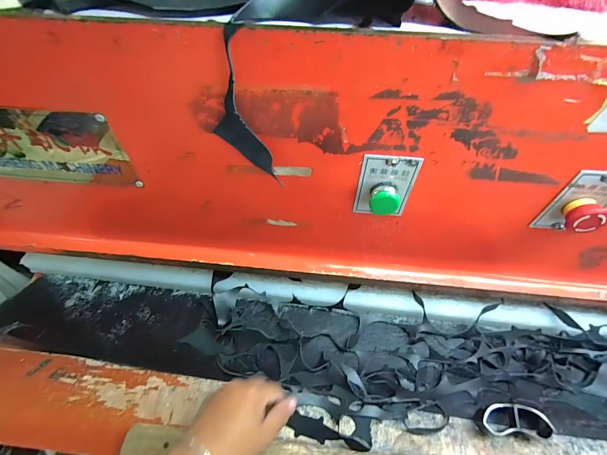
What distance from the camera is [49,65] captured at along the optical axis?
26.6 centimetres

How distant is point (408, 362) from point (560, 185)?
1.023ft

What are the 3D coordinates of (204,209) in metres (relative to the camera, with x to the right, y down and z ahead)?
(-0.133, -0.024, 0.400)

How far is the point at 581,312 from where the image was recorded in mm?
473

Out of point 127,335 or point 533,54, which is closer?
point 533,54

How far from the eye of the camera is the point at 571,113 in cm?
25.2

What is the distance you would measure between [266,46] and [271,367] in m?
0.415

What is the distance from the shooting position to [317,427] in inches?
15.53

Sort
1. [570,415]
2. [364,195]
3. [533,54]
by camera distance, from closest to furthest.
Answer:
[533,54], [364,195], [570,415]

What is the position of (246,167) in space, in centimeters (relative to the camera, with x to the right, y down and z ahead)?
(-6.6, -6.9, 34.3)

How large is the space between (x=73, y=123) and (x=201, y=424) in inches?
13.39

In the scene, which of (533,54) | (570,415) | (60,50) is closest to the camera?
(533,54)

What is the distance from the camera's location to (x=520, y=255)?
0.420 metres

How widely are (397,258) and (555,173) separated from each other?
21.6 centimetres

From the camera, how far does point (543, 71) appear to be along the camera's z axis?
22.8 centimetres

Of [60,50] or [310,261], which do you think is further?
[310,261]

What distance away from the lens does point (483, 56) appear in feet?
0.735

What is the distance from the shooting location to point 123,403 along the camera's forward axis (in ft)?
1.359

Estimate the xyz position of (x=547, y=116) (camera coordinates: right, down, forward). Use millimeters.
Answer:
(210, -96, 257)

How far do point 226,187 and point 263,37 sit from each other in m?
0.178

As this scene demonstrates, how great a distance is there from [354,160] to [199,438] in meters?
0.323

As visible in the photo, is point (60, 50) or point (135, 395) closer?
point (60, 50)

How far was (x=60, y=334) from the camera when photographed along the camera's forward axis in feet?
1.556
